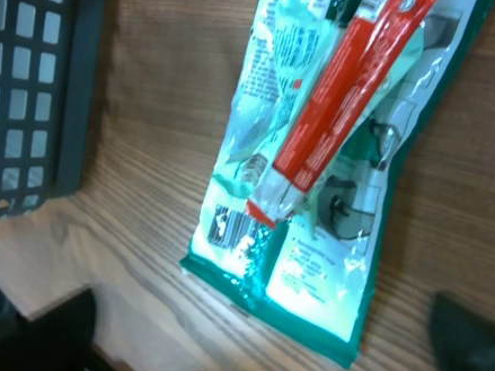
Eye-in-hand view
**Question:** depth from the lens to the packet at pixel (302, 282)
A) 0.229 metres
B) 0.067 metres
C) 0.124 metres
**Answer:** A)

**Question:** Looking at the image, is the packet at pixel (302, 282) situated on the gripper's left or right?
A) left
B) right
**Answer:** B)

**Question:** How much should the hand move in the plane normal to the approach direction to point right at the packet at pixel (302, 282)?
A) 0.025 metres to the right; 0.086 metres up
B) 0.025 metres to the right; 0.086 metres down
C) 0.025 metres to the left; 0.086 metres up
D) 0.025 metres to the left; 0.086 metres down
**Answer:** B)

